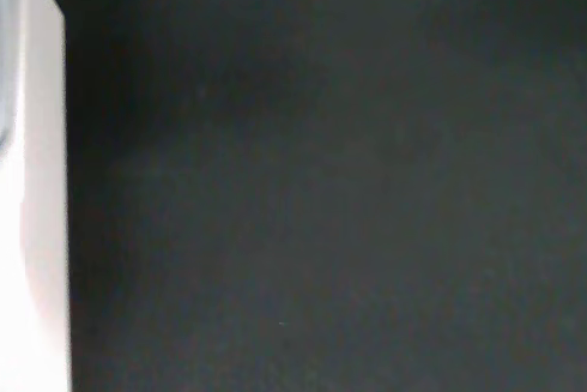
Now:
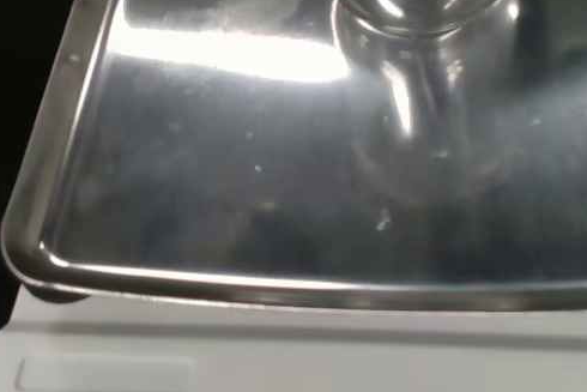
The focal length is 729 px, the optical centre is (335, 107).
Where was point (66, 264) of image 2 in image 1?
out of view
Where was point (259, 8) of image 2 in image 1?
out of view
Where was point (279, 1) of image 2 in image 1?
out of view
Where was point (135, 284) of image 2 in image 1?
out of view
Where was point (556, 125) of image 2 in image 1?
out of view
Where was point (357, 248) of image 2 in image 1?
out of view
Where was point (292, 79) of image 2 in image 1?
out of view
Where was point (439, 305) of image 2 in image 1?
out of view
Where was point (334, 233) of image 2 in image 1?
out of view
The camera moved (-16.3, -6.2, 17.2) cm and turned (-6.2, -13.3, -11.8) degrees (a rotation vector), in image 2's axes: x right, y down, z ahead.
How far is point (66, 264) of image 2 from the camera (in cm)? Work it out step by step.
Same point in image 1: out of view, so can't triangulate
Depth by eye ~ 15.7 cm
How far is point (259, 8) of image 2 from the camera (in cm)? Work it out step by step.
Same point in image 1: out of view, so can't triangulate
Depth by eye ~ 19.2 cm
